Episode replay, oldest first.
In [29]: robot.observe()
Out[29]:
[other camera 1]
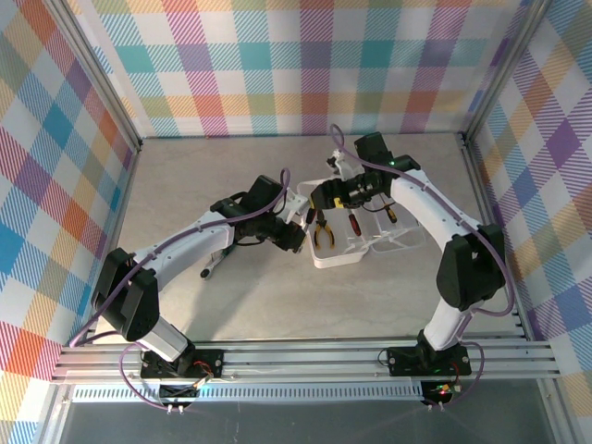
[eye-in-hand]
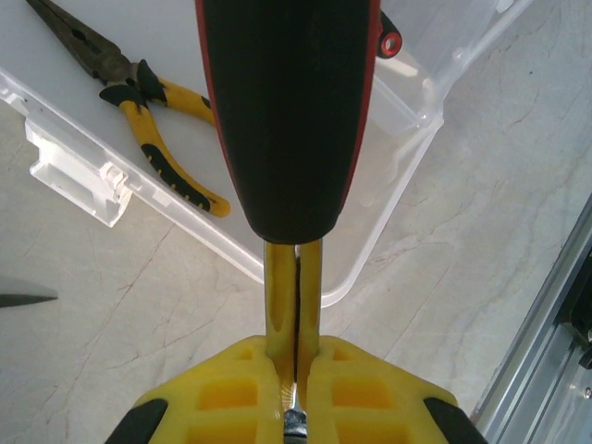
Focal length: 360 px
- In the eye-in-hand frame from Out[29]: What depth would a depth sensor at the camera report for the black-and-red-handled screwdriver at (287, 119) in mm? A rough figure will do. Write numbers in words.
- forty-eight millimetres
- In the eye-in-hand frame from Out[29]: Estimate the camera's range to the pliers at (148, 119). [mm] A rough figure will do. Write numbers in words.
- two hundred six millimetres
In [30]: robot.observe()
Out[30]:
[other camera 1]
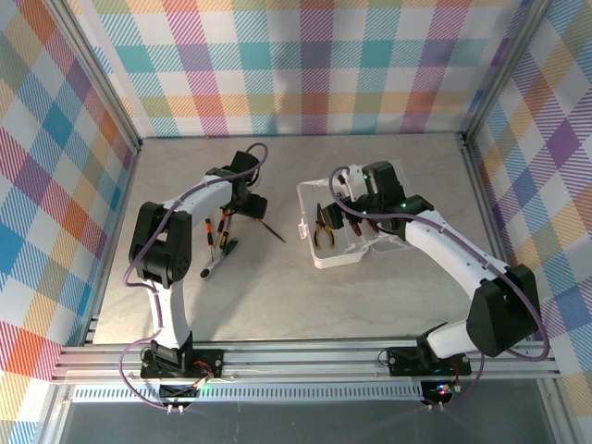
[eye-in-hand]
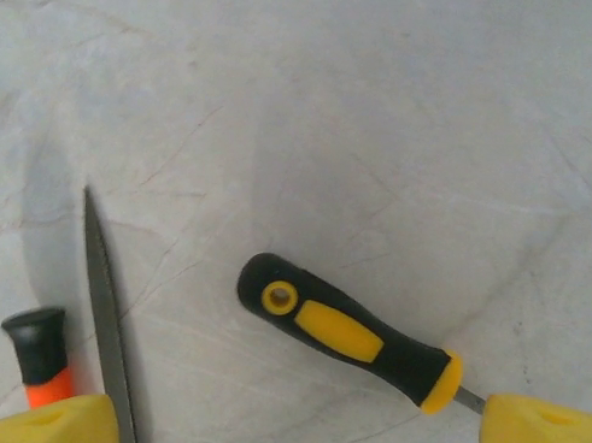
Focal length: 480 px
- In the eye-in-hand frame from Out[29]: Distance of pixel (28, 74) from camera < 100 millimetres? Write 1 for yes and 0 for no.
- 0
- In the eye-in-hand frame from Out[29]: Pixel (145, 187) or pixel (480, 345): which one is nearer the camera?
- pixel (145, 187)
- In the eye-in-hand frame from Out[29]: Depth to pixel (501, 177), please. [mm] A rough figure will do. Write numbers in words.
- three hundred twenty-seven millimetres
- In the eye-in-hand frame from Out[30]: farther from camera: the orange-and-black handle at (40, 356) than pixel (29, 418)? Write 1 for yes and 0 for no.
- 1
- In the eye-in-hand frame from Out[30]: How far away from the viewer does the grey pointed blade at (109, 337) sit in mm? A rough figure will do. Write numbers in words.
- one hundred thirty-three millimetres
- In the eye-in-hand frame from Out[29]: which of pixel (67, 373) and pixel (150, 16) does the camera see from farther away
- pixel (150, 16)
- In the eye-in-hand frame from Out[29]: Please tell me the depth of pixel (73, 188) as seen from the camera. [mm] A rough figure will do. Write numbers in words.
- one hundred ninety-four millimetres
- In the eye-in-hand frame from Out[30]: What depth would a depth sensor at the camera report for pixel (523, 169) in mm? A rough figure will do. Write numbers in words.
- one hundred twenty-two millimetres
